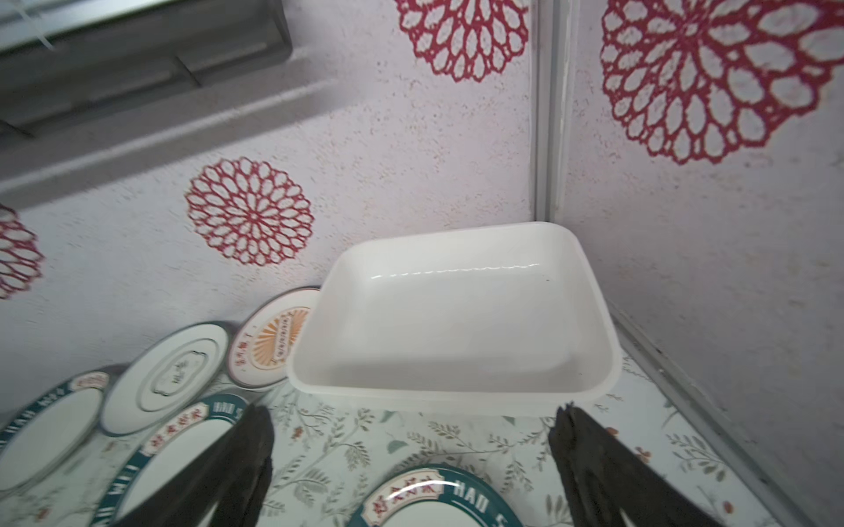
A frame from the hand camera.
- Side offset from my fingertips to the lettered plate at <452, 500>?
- Right 1.3 inches.
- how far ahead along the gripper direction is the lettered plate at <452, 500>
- 3.3 inches.
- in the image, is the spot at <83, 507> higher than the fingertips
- No.
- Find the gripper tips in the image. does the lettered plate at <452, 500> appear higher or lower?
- Lower.
